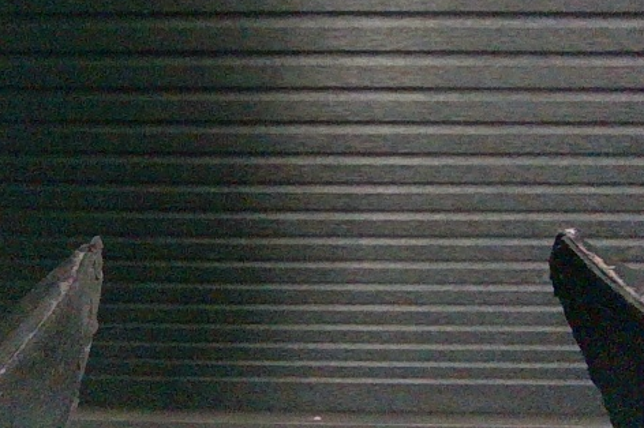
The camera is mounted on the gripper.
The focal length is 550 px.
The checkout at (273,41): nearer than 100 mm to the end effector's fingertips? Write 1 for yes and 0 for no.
0
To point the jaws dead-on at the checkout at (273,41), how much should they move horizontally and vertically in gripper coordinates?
10 mm left and 42 mm down
